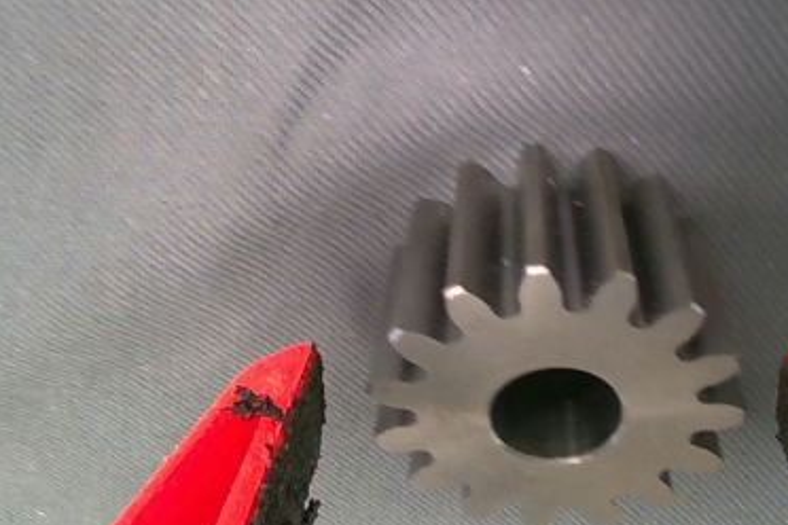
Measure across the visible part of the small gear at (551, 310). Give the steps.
Actual span ≈ 4.3 cm
Edges: (541, 148), (565, 509)
Span in pixels = √((565 − 541)² + (509 − 148)²) = 362 px
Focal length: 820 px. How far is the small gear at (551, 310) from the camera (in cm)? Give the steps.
Depth = focal length × actual span / span in pixels = 820 × 4.3 / 362 = 9.7 cm
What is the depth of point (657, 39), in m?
0.09
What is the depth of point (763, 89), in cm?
9.6
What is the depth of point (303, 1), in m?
0.09
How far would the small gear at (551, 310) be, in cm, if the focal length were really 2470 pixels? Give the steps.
Depth = focal length × actual span / span in pixels = 2470 × 4.3 / 362 = 29.3 cm
